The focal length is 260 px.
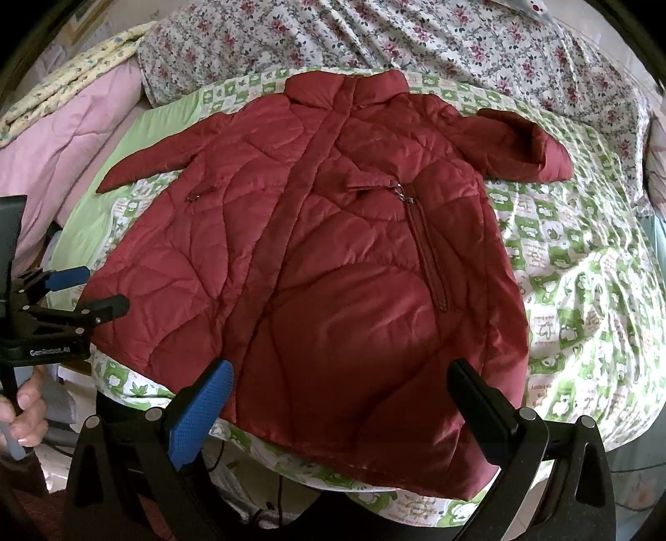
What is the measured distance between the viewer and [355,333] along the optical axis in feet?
0.540

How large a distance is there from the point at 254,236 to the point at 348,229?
103mm

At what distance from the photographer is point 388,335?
0.161 m

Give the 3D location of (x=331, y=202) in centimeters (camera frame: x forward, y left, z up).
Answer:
(27.3, 0.7, 9.1)

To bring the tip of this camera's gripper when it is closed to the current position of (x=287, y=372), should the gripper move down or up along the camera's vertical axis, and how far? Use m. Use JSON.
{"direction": "down", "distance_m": 0.022}

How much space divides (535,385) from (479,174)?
0.852 feet

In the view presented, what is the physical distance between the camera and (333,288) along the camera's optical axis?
19.9 centimetres

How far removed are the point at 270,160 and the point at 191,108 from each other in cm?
52.5

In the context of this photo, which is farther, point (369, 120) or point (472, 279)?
point (369, 120)

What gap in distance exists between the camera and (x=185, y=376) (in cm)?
17.9

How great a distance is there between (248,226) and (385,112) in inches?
12.34

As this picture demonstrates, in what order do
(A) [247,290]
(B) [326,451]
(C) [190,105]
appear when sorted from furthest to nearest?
(C) [190,105] > (A) [247,290] > (B) [326,451]

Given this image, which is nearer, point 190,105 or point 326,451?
point 326,451

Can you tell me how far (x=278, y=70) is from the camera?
0.470 metres

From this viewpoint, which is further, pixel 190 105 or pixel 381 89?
pixel 190 105

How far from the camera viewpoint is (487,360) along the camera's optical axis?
0.131 m

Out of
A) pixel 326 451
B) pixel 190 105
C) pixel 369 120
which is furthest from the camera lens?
pixel 190 105

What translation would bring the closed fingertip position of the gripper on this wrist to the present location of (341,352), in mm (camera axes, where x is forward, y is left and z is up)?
(28, -1, -6)

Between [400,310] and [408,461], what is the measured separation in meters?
0.102

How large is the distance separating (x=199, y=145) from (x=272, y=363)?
0.435 metres

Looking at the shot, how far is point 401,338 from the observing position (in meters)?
0.159

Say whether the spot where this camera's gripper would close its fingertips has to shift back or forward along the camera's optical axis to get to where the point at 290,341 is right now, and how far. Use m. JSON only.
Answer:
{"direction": "forward", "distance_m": 0.044}

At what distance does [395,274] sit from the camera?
206 millimetres

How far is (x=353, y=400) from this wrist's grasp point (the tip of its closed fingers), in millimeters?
34

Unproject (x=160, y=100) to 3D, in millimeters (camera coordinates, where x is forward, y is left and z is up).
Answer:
(535, 603, 629)

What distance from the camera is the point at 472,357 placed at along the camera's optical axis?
13.5cm

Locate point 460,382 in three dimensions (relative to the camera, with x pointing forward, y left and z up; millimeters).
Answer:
(87, -48, -38)
